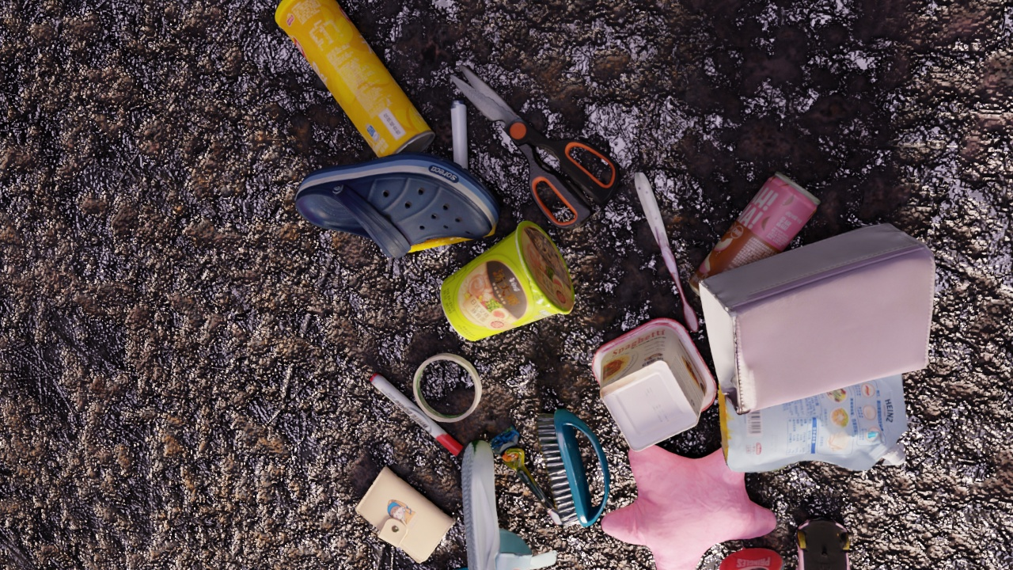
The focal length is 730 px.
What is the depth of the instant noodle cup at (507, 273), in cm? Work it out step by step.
Edge pixels: (440, 300), (565, 263)
Real span across the view ≈ 14.6 cm
Apparent span = √((565 - 440)² + (300 - 263)²) = 130 px
Distance from the camera = focal length · real span / apparent span = 730 · 14.6 / 130 = 82.0 cm
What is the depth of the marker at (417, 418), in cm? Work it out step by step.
Edge pixels: (371, 375), (460, 452)
Real span across the view ≈ 14.7 cm
Apparent span = √((460 - 371)² + (452 - 375)²) = 118 px
Distance from the camera = focal length · real span / apparent span = 730 · 14.7 / 118 = 90.9 cm
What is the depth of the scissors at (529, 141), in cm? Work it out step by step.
Edge pixels: (451, 79), (617, 184)
Real span across the view ≈ 22.0 cm
Apparent span = √((617 - 451)² + (184 - 79)²) = 196 px
Distance from the camera = focal length · real span / apparent span = 730 · 22.0 / 196 = 81.9 cm
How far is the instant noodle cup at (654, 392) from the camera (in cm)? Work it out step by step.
Edge pixels: (627, 332), (680, 433)
Real span across the view ≈ 12.2 cm
Apparent span = √((680 - 627)² + (433 - 332)²) = 114 px
Distance from the camera = focal length · real span / apparent span = 730 · 12.2 / 114 = 78.1 cm
